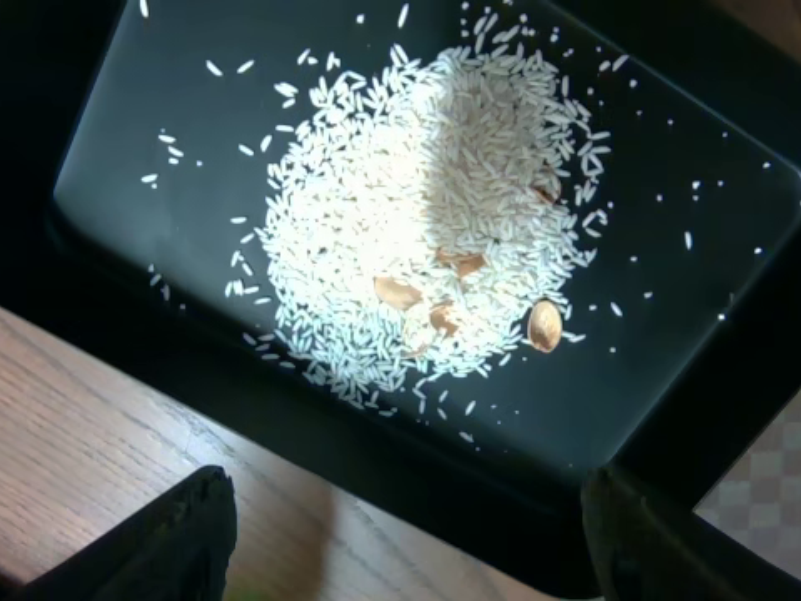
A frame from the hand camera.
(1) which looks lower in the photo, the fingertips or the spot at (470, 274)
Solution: The fingertips
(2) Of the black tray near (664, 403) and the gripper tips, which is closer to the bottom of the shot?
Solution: The gripper tips
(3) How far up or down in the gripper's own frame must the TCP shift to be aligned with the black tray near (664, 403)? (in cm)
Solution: 6.0 cm down
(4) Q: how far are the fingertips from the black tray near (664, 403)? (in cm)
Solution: Around 16.1 cm
